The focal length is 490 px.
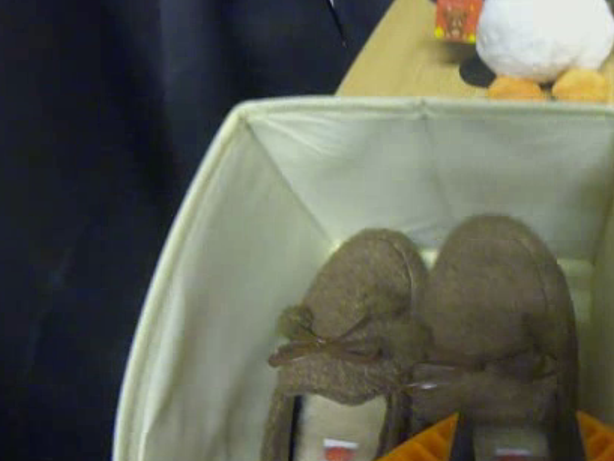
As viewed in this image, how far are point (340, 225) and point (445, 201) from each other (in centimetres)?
7.5

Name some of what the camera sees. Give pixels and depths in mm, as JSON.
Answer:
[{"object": "open cream fabric storage box", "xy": [207, 188], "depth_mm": 217}]

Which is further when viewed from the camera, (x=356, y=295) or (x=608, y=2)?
(x=608, y=2)

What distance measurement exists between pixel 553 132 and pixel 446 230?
110mm

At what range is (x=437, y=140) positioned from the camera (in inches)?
8.42

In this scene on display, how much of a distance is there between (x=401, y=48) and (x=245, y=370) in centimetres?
40.5

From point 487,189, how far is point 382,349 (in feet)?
0.348

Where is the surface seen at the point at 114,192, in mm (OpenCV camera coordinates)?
(-283, -56, 669)

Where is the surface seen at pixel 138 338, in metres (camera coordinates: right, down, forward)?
(-0.070, 0.045, 0.183)

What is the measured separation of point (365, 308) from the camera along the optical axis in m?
0.238

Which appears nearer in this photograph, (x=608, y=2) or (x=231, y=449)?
(x=231, y=449)

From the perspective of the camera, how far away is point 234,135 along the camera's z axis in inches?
9.08

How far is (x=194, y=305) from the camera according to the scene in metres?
0.207

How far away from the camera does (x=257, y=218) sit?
0.252 metres

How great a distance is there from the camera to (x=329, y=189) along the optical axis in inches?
10.82

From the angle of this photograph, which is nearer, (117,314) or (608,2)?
(608,2)

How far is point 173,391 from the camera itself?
0.622 feet

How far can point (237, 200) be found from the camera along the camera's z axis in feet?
0.775
